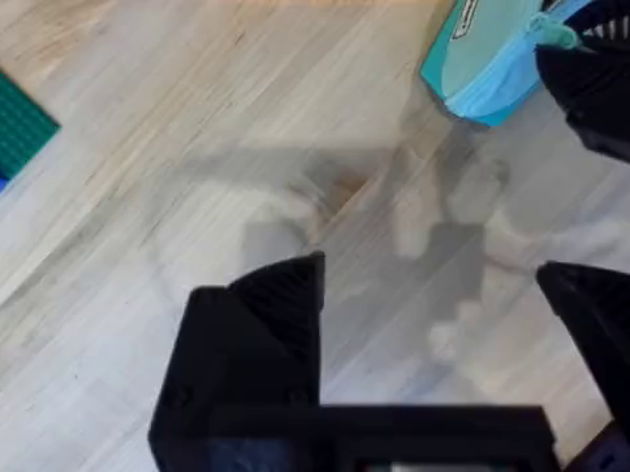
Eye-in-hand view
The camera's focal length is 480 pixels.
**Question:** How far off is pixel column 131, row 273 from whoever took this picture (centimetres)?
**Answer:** Roughly 37.7 centimetres from the viewpoint.

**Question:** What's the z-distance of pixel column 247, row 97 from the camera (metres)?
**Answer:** That's 0.375 metres.

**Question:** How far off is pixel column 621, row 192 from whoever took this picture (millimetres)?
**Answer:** 387 millimetres, roughly.

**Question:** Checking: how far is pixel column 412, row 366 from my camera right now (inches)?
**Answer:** Close to 15.2 inches.

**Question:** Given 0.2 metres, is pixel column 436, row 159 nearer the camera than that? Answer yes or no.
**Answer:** No

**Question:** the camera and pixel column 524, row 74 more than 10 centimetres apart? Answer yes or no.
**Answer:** Yes

